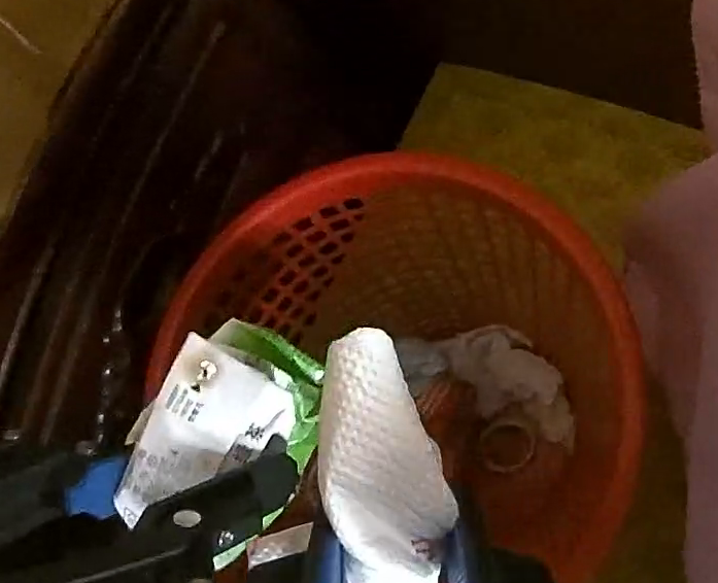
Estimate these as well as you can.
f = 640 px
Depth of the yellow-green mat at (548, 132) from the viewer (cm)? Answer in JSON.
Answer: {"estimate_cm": 42.5}
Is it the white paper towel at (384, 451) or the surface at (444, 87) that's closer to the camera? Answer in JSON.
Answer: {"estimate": "white paper towel at (384, 451)"}
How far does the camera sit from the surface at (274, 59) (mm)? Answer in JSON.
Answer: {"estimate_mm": 353}
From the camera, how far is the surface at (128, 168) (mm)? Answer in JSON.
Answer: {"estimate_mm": 294}
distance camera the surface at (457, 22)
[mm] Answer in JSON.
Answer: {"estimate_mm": 405}
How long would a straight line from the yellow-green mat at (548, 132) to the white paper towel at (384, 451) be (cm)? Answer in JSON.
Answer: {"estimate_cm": 37.3}
